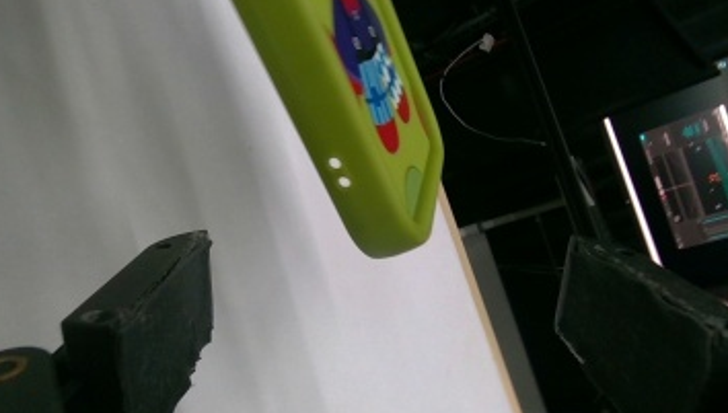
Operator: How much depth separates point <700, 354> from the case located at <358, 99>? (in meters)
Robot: ~0.033 metres
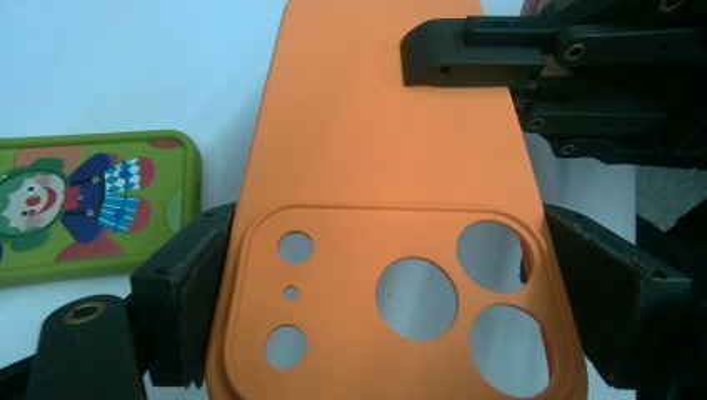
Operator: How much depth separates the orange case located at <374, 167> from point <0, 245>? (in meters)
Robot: ~0.076 metres
